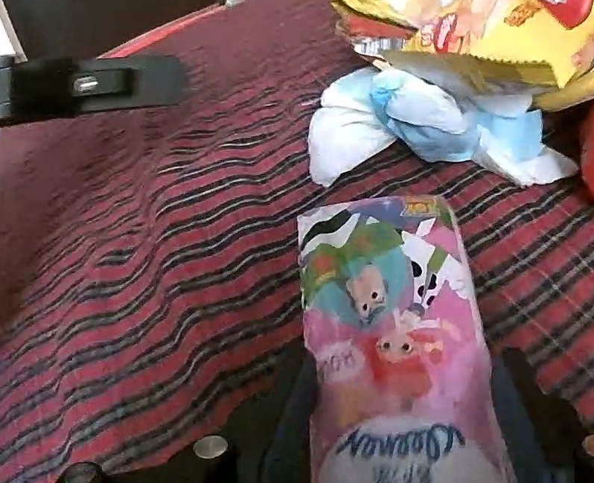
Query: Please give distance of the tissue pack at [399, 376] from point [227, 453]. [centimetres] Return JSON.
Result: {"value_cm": 5.5}
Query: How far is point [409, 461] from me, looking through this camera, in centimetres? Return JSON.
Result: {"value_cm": 10.1}
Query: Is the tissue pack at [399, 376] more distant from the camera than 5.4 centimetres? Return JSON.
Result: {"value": true}
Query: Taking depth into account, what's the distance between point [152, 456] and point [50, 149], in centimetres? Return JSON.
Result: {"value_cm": 28.1}
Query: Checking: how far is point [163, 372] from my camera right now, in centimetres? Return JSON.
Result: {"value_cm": 16.6}
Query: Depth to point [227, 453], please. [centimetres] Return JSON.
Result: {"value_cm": 7.9}
